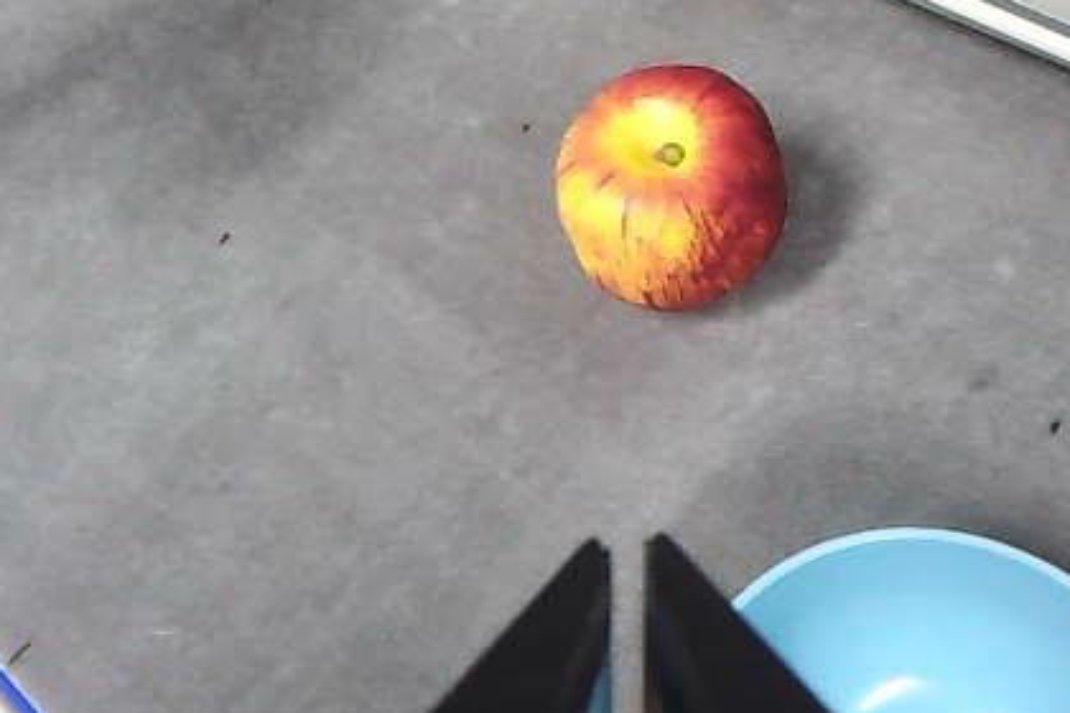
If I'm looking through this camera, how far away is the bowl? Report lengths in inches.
That's 12.0 inches.
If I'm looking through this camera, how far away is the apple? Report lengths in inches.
That's 13.3 inches.
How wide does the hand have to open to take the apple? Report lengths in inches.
My estimate is 2.7 inches.
